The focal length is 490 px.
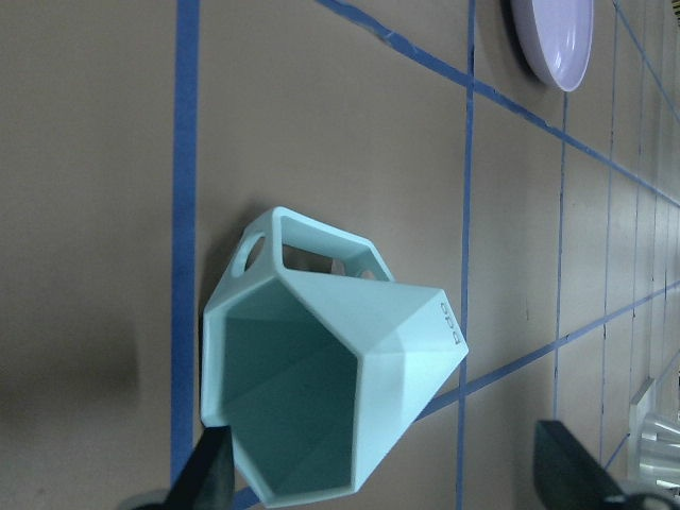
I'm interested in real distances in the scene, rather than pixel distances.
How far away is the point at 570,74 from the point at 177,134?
0.46 meters

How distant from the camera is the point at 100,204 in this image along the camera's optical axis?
0.17 m

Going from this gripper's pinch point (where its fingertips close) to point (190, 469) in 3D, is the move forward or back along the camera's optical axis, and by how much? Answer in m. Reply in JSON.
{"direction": "back", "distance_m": 0.041}

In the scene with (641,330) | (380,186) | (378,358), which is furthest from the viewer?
(641,330)

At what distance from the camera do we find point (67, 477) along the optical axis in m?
0.16

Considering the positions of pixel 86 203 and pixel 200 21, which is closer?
pixel 86 203

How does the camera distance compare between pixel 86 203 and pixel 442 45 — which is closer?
pixel 86 203

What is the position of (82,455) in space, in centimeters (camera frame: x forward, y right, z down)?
(16.3, -8.6, 6.6)

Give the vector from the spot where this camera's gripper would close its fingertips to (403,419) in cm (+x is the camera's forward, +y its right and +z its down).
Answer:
(1.8, 0.9, 0.1)

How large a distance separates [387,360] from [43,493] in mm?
116

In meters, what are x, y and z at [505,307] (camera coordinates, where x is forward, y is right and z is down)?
(0.444, 0.146, 0.046)

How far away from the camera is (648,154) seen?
101.6 cm

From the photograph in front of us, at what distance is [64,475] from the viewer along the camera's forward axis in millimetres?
158

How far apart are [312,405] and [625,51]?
2.826 ft

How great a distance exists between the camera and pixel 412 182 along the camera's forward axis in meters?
0.32

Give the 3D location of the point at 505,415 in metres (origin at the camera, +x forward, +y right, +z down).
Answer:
(0.451, 0.148, 0.146)

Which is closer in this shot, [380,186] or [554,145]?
[380,186]

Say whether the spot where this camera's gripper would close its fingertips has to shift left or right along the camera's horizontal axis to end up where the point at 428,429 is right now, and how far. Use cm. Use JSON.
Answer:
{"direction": "right", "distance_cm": 4.7}

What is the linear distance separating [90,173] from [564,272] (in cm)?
54.4

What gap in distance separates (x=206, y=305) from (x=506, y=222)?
0.32m

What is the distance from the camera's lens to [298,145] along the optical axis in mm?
236

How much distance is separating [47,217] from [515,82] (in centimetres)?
40.8

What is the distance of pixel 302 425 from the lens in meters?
0.21

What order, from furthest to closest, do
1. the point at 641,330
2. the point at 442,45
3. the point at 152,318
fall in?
1. the point at 641,330
2. the point at 442,45
3. the point at 152,318

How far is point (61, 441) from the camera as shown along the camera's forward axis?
0.517ft

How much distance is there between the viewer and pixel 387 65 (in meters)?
0.29

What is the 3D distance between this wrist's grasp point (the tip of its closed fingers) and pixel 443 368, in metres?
0.06
